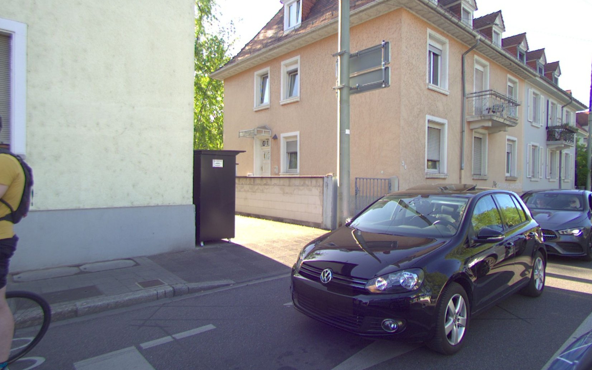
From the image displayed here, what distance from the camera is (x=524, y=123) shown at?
67.6ft

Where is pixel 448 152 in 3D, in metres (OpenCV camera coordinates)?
(6.13, -1.25, 14.56)

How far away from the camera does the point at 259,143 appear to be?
18.5 m

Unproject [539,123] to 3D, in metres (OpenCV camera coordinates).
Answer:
(14.92, -3.62, 22.48)

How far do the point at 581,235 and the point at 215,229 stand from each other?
7285mm

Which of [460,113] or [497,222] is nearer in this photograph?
[497,222]

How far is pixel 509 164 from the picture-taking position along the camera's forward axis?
803 inches

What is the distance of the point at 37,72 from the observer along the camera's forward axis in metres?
5.37

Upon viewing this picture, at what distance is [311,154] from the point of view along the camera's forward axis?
1545cm

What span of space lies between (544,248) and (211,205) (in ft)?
22.3

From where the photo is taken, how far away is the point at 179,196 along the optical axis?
6.96 meters

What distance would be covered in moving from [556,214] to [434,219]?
4.23 metres

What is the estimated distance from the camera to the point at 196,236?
23.6 ft

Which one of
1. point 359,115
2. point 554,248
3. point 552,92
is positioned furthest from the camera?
point 552,92

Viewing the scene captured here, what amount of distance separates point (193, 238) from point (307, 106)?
9.39m

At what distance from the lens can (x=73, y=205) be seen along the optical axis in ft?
18.8

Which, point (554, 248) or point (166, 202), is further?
point (554, 248)

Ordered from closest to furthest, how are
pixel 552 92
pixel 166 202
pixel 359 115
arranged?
1. pixel 166 202
2. pixel 359 115
3. pixel 552 92

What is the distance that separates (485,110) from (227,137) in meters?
13.5

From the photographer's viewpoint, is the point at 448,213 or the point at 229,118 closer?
the point at 448,213

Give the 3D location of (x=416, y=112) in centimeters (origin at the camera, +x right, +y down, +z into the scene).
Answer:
(428, -250, 1286)

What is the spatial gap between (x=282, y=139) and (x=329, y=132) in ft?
9.78

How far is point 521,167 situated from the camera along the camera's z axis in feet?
67.0
